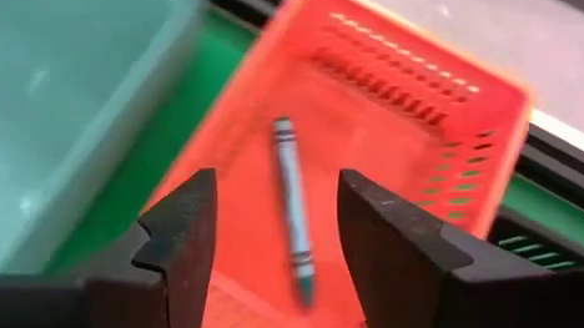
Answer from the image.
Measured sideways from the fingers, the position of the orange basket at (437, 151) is 89 millimetres right.
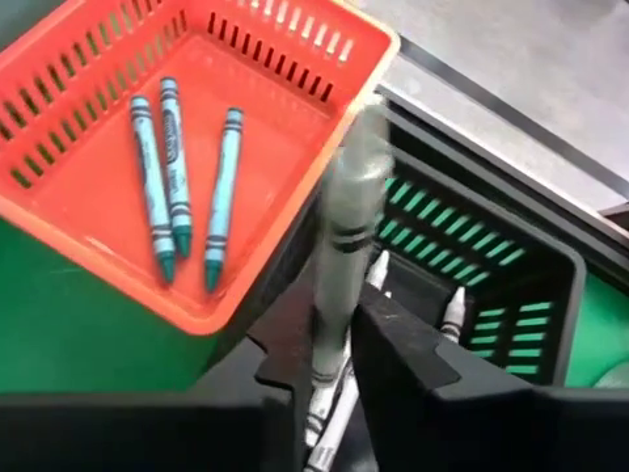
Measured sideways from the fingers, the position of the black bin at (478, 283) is 73 millimetres right.
